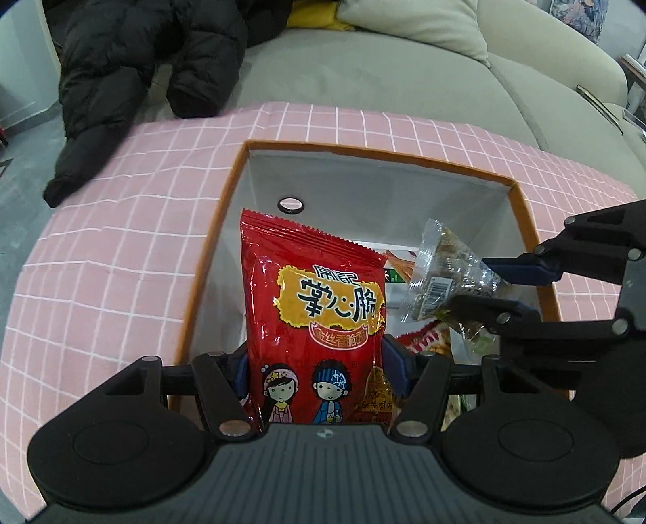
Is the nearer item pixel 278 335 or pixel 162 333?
pixel 278 335

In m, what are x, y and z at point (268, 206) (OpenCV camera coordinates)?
(-0.049, -0.056, 0.258)

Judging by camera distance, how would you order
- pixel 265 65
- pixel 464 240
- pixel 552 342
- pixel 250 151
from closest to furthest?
pixel 552 342 < pixel 250 151 < pixel 464 240 < pixel 265 65

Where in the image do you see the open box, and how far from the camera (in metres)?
(371,155), 0.204 metres

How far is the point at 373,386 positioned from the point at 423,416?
0.215 ft

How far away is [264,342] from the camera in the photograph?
0.109 metres

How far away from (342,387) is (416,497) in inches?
3.01

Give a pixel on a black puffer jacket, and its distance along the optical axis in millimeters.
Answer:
[133,64], 327 millimeters

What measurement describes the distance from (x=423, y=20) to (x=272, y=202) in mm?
720

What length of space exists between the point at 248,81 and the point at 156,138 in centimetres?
20.5

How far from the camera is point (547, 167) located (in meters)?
0.409

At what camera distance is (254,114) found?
0.398 m

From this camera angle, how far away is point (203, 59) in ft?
1.132

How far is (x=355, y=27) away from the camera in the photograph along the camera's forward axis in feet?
1.929

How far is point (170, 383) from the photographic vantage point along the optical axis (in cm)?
8.2

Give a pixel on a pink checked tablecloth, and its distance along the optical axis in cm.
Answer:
(101, 250), 26.4 cm

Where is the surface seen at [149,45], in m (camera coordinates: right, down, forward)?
(-0.286, -0.368, 0.324)

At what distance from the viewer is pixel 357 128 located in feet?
1.272

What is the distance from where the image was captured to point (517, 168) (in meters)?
0.391

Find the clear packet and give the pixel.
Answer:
[440, 274]

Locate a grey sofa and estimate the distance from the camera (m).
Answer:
[363,77], 0.472 m

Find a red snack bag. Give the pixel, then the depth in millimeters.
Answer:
[313, 306], 122 millimeters

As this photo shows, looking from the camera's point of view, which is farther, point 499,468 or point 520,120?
point 520,120
